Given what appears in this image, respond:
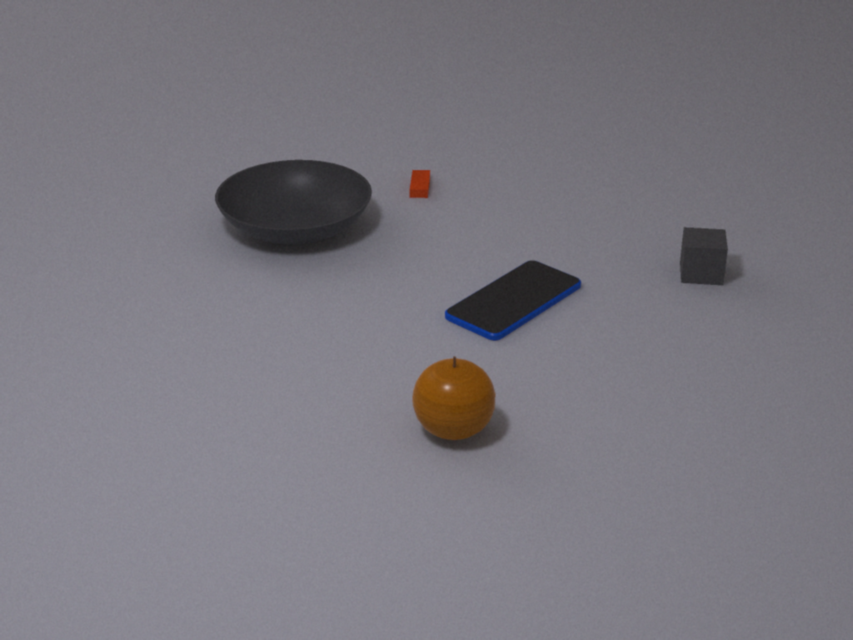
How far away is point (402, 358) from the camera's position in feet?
4.264

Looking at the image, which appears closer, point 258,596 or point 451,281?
point 258,596

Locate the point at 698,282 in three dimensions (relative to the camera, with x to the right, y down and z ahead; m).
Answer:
(0.276, -0.038, 1.416)

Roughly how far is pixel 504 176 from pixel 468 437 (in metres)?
0.526

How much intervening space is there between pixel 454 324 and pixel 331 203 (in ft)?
0.902

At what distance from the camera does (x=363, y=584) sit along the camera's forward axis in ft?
3.409

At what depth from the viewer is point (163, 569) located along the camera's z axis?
41.46 inches

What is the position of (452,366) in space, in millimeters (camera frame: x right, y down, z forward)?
(22, 39, 1171)

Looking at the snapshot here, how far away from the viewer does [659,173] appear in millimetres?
1636

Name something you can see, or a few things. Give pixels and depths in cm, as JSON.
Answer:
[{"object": "block", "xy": [420, 183], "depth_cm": 158.9}, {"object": "cube", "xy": [703, 256], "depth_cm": 139.9}]

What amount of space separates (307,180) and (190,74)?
1.375 ft

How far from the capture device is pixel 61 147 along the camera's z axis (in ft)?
5.578

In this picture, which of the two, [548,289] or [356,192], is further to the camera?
[356,192]

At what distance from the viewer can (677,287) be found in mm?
1412

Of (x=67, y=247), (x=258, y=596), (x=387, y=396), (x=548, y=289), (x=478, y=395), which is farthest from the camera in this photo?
(x=67, y=247)

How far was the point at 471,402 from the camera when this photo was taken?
1155 millimetres

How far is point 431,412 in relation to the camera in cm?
116.0

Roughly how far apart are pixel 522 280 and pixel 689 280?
17.0 centimetres
